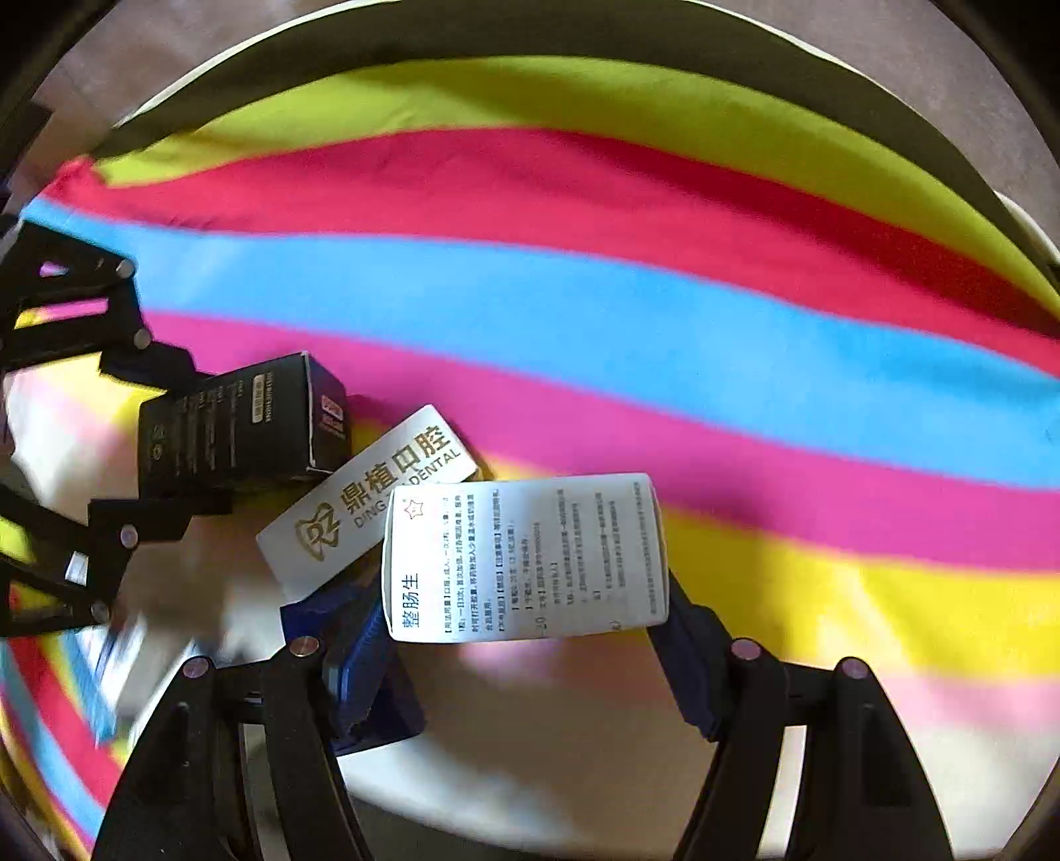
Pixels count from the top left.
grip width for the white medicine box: 1.5 inches.
